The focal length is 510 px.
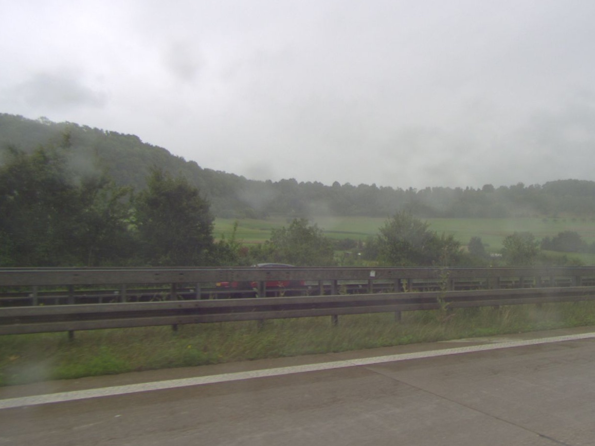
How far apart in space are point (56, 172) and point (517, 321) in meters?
25.5

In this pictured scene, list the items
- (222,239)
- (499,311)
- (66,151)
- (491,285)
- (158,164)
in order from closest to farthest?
(499,311)
(491,285)
(66,151)
(158,164)
(222,239)

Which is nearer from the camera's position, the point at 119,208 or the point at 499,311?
the point at 499,311

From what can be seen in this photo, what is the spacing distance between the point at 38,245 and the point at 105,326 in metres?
24.3

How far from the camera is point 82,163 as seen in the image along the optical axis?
2961 cm

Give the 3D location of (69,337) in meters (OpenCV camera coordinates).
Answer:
(-2.95, 1.44, 6.71)

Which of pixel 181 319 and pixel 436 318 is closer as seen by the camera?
pixel 181 319

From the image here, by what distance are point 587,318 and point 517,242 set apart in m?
40.6

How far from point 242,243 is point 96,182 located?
33.8ft

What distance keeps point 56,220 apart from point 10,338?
24666 mm

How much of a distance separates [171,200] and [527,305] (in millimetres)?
25750

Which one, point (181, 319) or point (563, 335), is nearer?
point (181, 319)

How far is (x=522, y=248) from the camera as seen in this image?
48.0 meters

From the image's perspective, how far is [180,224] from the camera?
3182 cm

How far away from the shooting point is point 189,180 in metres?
32.6

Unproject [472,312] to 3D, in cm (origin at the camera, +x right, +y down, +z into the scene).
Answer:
(338, 165, 951)

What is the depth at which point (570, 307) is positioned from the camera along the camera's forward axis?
10439 millimetres

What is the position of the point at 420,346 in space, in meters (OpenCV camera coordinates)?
(2.07, 1.97, 8.29)

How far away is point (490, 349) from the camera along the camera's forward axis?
29.8ft

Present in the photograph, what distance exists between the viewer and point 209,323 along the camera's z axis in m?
7.34

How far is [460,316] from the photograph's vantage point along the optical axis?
30.0ft

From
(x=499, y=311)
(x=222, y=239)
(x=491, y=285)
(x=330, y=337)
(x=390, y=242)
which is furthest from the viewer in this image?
(x=390, y=242)

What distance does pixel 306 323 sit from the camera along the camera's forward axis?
26.6 feet
